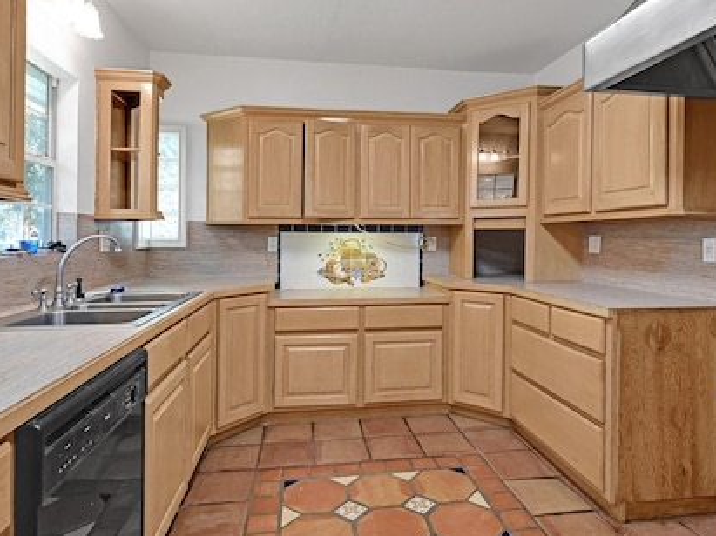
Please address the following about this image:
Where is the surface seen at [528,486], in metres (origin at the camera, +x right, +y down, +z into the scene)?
(0.82, 1.05, 2.35)

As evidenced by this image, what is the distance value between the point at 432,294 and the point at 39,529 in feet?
8.70

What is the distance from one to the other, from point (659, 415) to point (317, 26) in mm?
2858

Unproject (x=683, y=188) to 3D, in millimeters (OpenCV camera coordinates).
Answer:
(1396, -339, 2088)

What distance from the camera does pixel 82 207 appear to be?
2629 millimetres

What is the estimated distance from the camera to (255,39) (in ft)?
11.1

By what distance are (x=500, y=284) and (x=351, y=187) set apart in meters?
1.21

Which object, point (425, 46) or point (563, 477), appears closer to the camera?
point (563, 477)

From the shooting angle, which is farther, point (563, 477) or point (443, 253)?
point (443, 253)

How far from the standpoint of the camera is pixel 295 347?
3.12m

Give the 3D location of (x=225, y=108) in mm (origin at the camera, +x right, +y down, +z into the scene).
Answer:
(-938, -1135, 3588)

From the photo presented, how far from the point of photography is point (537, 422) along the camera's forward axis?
2.67 metres

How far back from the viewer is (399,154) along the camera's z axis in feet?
11.4

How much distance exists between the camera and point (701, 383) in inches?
81.4

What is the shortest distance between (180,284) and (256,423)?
0.99 meters

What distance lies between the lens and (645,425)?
2054 millimetres

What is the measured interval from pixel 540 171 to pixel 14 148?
281 cm

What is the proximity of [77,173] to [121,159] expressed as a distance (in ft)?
1.40

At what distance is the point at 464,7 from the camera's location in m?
2.88

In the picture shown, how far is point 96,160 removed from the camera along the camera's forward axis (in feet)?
9.07

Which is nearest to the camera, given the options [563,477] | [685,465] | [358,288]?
[685,465]

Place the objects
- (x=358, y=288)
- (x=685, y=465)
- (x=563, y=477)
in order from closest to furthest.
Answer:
(x=685, y=465) < (x=563, y=477) < (x=358, y=288)
